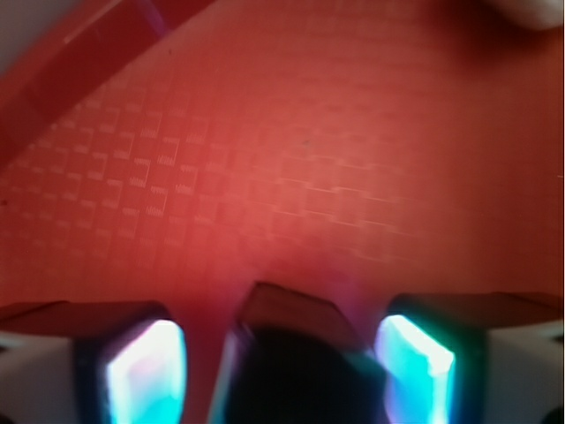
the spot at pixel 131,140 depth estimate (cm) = 9
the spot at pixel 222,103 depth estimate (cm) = 9
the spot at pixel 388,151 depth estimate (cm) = 8
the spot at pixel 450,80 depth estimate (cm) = 8
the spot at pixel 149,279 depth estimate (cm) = 8
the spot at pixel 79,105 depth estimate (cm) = 9
